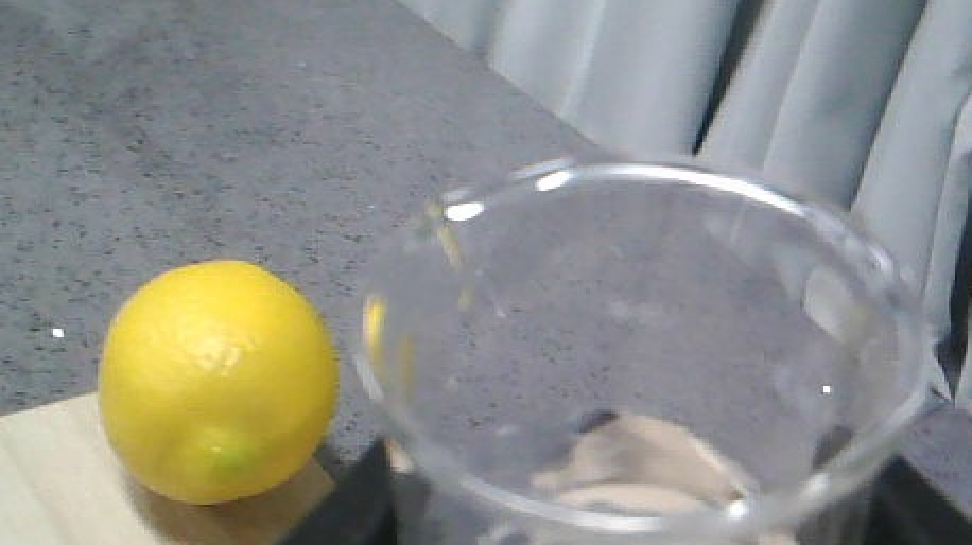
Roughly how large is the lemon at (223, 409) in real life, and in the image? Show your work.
Actual span ≈ 7.1 cm
Opposite edges: (188, 265), (245, 495)
Apparent span = √((245 - 188)² + (495 - 265)²) = 237 px
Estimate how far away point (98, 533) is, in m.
0.294
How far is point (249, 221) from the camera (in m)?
0.480
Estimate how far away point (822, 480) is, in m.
0.087
